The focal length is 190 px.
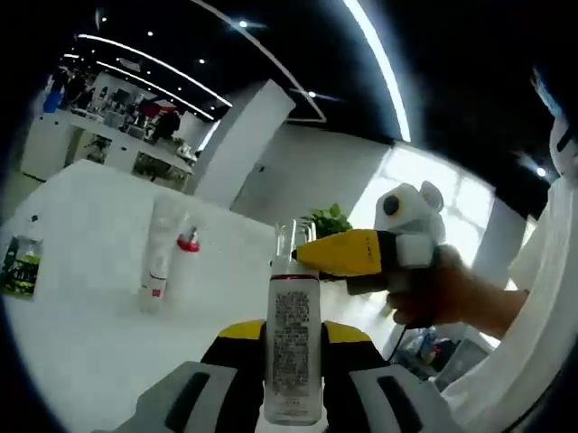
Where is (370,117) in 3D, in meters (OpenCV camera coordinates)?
(1.167, -1.836, 2.402)

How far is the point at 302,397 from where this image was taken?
0.227ft

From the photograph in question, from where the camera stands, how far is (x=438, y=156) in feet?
6.356

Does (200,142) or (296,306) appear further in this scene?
(200,142)

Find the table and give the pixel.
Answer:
[90, 343]

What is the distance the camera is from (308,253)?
9.9 cm

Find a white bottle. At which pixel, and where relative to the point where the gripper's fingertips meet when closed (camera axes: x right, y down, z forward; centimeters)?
(294, 347), offset (0.2, 0.5, -4.1)

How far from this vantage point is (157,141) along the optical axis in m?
2.230

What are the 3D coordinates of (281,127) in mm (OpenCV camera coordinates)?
(-312, -2288, 3591)

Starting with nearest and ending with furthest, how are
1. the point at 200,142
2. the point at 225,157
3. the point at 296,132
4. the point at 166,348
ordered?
the point at 166,348, the point at 225,157, the point at 296,132, the point at 200,142

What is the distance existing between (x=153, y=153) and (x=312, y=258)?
102.62 inches

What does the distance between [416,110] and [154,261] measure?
9.044ft

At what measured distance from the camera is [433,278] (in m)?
0.145

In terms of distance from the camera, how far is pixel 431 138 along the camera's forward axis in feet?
6.361

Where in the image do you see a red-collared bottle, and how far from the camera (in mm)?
(188,257), 272 mm

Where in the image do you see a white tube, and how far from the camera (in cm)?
[161,248], 23.2 cm

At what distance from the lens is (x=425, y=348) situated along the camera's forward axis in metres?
0.982

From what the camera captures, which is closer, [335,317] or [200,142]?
[335,317]

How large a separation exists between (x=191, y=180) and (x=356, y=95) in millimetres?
2717

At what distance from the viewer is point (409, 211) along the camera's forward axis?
16.3 centimetres

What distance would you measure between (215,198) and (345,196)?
1.886 m
